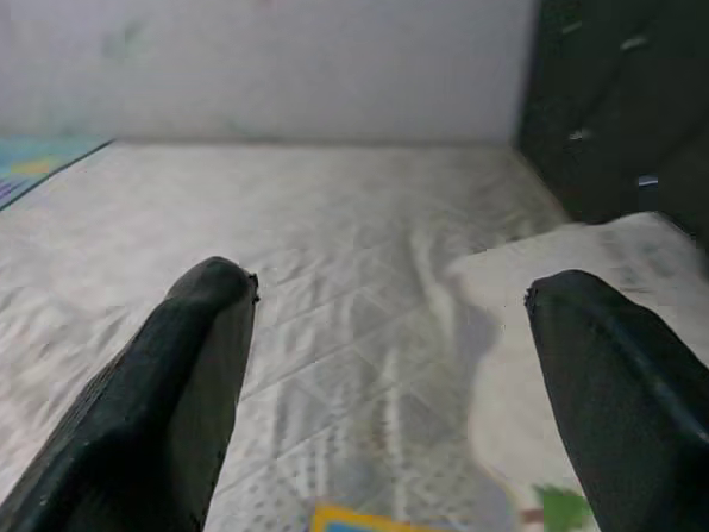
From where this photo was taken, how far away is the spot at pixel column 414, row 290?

About 0.800 meters.

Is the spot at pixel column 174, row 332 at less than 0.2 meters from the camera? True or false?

True.

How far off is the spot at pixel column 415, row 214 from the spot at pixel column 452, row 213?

Roughly 0.078 meters in a straight line.

